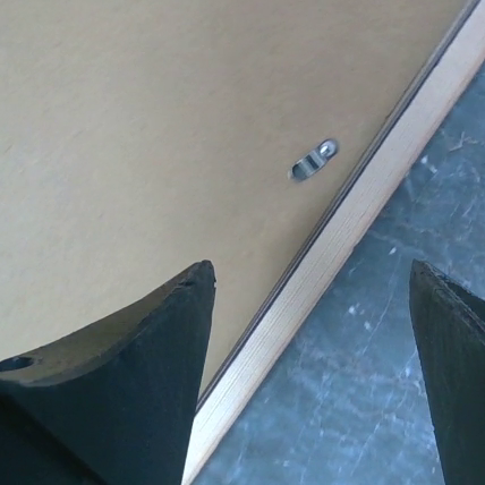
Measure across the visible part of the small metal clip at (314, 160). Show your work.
Actual size ~ 2.4 cm
Edges: (291, 178), (337, 143)
Size in pixels = sqrt((337 - 291)**2 + (178 - 143)**2) = 58 px
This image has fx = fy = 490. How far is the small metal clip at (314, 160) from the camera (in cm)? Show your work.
Distance = focal length * actual size / size in pixels = 490 * 2.4 / 58 = 20.3 cm
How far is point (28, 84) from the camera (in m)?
0.19
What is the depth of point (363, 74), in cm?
20.1
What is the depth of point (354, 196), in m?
0.20
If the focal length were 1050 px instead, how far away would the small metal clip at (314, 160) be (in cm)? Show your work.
Distance = focal length * actual size / size in pixels = 1050 * 2.4 / 58 = 43.4 cm
